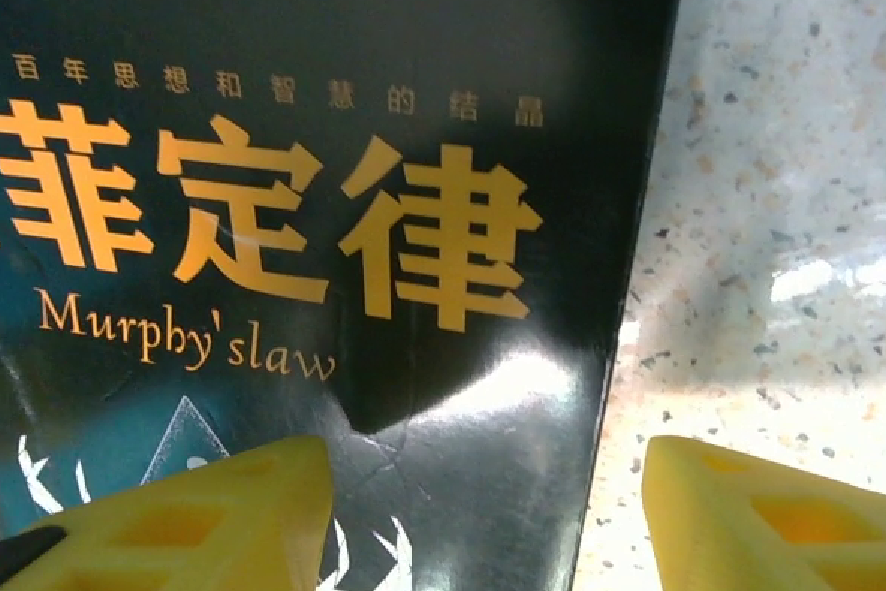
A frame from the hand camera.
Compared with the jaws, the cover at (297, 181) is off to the left.
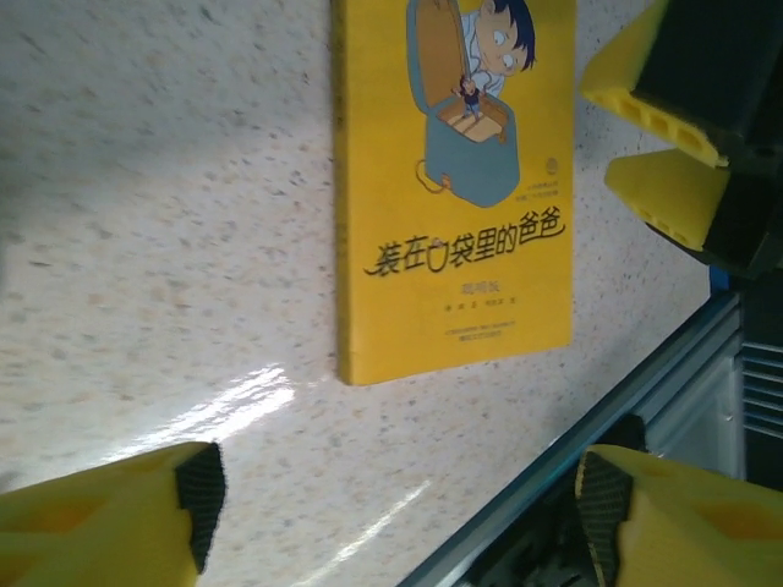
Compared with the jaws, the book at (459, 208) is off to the right.
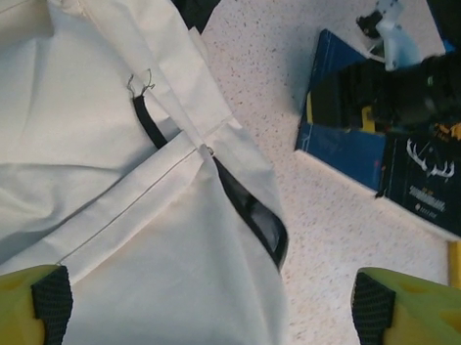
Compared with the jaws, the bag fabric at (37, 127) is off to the left.
